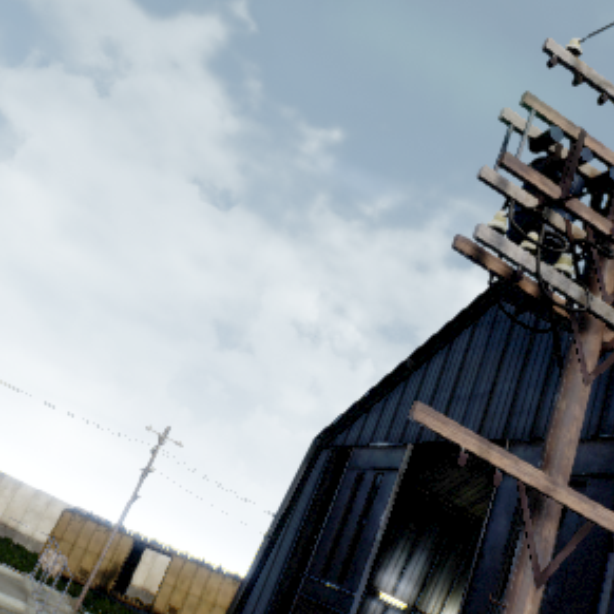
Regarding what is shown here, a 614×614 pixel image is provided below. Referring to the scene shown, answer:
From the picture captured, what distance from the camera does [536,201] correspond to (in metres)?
5.36

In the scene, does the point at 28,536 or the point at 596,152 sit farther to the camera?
the point at 28,536

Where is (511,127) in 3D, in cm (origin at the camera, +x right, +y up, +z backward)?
(168, 149, -544)

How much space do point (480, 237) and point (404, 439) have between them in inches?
893

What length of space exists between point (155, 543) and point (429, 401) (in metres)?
25.4

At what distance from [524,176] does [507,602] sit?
2.90 m

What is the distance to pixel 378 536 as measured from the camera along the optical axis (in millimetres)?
24438

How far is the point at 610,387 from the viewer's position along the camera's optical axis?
18.1 metres

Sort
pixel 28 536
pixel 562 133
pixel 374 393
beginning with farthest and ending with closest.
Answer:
1. pixel 28 536
2. pixel 374 393
3. pixel 562 133

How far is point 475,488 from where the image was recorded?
1345 inches

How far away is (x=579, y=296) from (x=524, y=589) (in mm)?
2023

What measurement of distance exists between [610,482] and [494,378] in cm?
700

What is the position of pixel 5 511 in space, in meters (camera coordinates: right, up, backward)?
(-20.65, -13.78, -47.50)

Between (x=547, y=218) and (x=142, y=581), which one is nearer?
(x=547, y=218)

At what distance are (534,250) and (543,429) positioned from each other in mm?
16149

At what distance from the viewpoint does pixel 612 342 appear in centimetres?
534

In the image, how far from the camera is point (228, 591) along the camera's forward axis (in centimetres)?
4196

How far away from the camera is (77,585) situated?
4080 cm

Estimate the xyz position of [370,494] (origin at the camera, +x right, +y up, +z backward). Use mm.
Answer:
(2550, -7364, -27874)

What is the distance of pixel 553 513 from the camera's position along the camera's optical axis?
457cm

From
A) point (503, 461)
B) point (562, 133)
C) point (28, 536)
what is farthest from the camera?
point (28, 536)

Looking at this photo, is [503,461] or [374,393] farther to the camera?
[374,393]

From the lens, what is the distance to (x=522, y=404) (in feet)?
69.3
